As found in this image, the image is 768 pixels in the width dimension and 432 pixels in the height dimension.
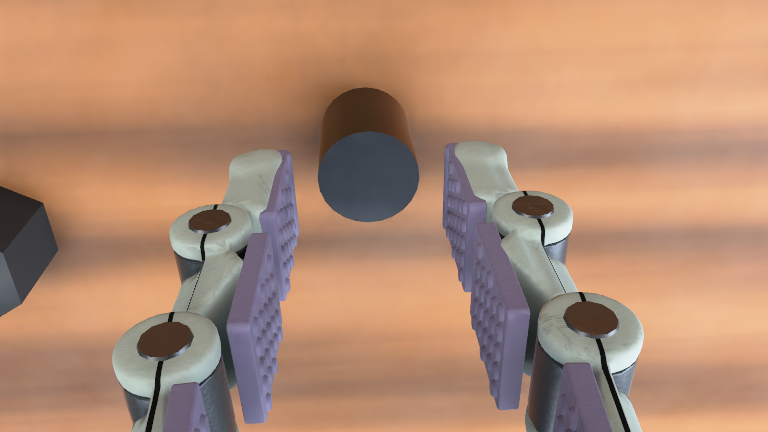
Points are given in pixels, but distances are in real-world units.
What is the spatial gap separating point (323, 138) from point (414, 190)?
1.04 inches

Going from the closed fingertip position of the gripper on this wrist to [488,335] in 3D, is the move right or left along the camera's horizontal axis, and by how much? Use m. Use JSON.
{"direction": "right", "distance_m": 0.021}

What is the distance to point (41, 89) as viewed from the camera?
6.74 inches

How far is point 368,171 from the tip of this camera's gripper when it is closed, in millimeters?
20

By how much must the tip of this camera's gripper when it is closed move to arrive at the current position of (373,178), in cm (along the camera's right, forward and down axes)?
(0.0, 1.6, -1.2)

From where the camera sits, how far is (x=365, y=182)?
15.6 cm

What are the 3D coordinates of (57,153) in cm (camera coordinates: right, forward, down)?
(-8.9, 18.0, -1.7)

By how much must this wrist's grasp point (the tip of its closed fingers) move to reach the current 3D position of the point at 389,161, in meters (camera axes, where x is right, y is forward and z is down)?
(0.004, 0.014, -0.016)

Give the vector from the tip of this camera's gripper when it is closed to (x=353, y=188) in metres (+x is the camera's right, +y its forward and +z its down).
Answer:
(-0.005, 0.017, -0.010)

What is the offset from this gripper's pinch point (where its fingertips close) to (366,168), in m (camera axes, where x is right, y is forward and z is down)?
(-0.002, 0.014, -0.014)

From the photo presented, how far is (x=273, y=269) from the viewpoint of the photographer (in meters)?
0.122

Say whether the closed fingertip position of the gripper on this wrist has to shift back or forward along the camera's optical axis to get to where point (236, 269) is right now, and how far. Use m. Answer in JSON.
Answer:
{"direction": "back", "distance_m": 0.030}

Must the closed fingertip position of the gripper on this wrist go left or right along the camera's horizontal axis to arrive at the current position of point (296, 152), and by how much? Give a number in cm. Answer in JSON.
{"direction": "left", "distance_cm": 2.2}

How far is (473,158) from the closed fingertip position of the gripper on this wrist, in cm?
2.6

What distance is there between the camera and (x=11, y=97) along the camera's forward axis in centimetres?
17.2

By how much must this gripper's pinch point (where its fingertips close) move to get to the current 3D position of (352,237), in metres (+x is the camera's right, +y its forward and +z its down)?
(-0.007, 0.059, 0.003)

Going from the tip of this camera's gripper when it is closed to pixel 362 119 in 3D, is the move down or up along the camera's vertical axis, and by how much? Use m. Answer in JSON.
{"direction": "up", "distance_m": 0.026}

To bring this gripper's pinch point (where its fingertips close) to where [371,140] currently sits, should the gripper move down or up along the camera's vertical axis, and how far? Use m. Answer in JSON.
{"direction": "up", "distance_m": 0.020}

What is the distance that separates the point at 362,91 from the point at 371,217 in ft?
0.116

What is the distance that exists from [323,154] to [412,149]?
0.069 ft
